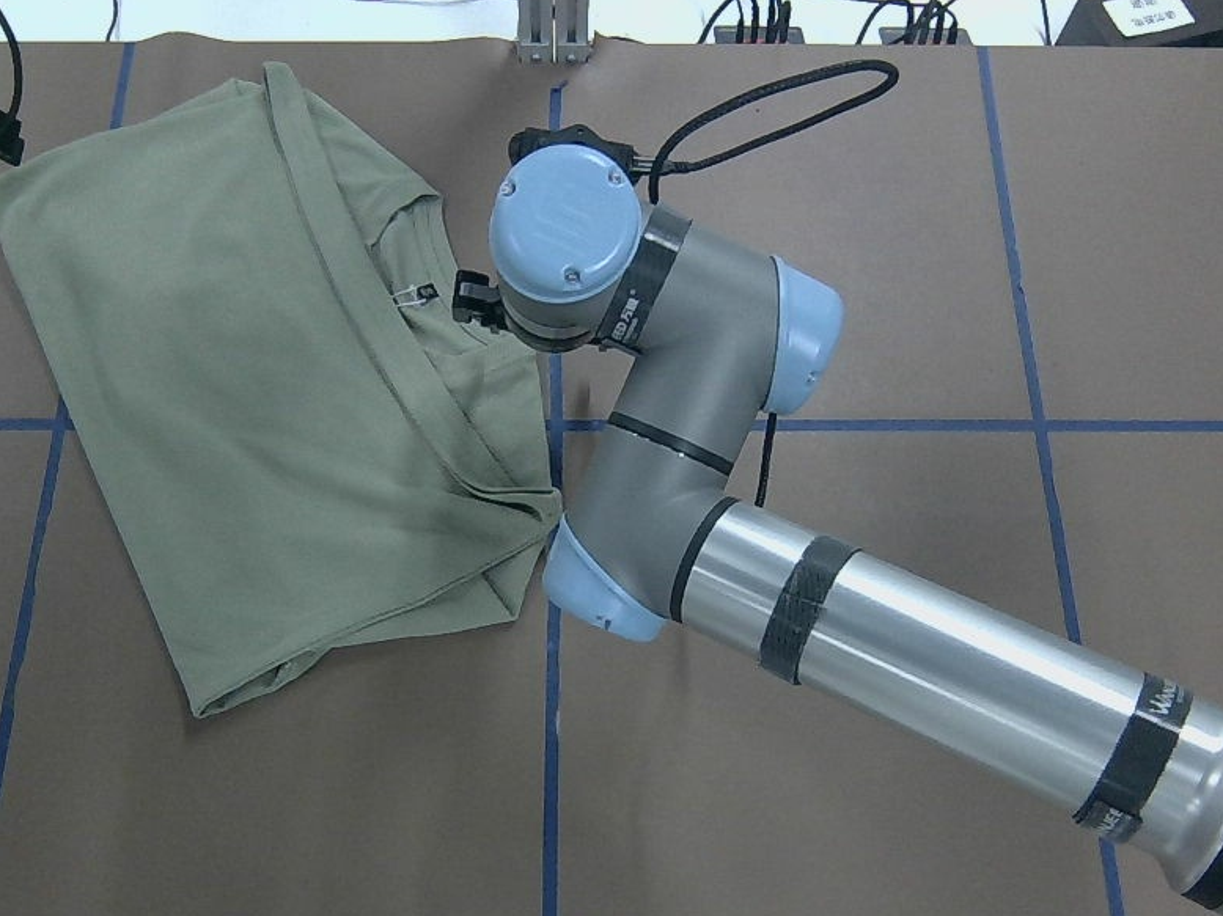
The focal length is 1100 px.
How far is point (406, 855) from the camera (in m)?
0.78
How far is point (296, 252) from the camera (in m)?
0.95
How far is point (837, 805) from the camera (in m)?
0.79
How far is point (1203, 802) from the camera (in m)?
0.47
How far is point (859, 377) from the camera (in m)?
0.91
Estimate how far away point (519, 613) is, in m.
0.84
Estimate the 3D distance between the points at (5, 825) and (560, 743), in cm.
39.9
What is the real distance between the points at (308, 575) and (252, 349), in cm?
21.1
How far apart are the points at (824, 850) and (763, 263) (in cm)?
42.6
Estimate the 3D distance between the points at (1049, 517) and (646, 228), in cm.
47.1
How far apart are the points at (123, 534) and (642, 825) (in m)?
0.46
